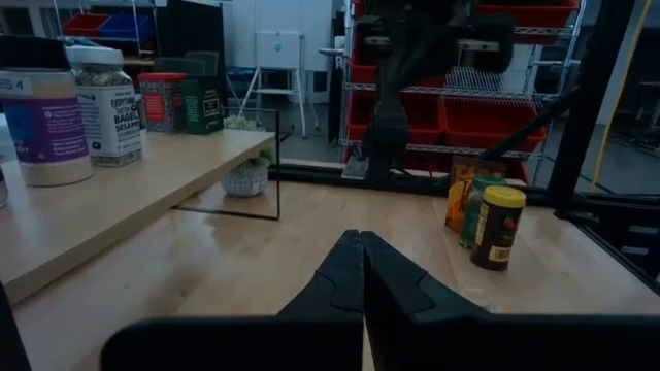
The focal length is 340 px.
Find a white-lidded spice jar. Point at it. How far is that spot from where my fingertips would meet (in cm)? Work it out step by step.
Where the fingertips would meet: at (363, 247), depth ≈ 11.0 cm
White-lidded spice jar: at (104, 83), depth ≈ 29.4 cm
Forward = object depth − fingertip depth = 29.4 − 11.0 = 18.4 cm
Right of the fingertips ≈ -21.3 cm
Down from the fingertips ≈ -11.2 cm
Straight-line distance = √(forward² + right² + down²) = √(18.4² + (-21.3)² + (-11.2)²) = 30.3 cm
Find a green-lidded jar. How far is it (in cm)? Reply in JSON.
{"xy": [485, 180], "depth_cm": 47.1}
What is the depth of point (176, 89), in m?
0.453
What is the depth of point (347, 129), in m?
2.076
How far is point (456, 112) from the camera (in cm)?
199.3
